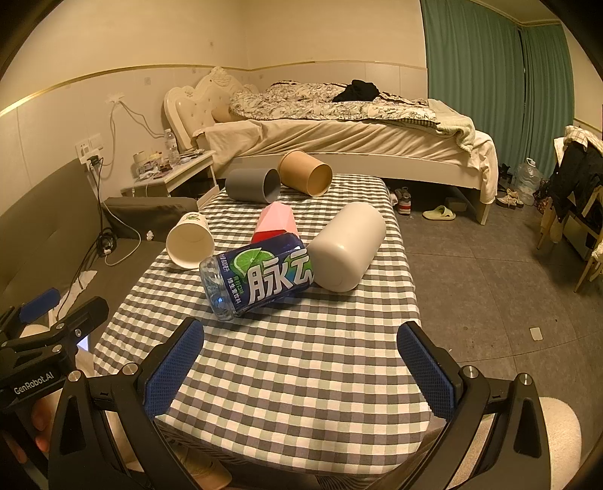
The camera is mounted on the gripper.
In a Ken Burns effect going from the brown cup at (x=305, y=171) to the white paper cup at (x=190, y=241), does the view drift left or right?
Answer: left
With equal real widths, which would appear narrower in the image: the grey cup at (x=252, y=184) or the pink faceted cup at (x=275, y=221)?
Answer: the grey cup
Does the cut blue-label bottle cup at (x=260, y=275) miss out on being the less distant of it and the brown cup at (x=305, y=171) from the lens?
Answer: no
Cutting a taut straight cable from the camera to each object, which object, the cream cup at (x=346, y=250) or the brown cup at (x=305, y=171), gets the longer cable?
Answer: the brown cup
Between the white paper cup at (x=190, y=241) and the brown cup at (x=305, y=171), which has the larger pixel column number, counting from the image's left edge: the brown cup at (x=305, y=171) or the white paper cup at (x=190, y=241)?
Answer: the brown cup
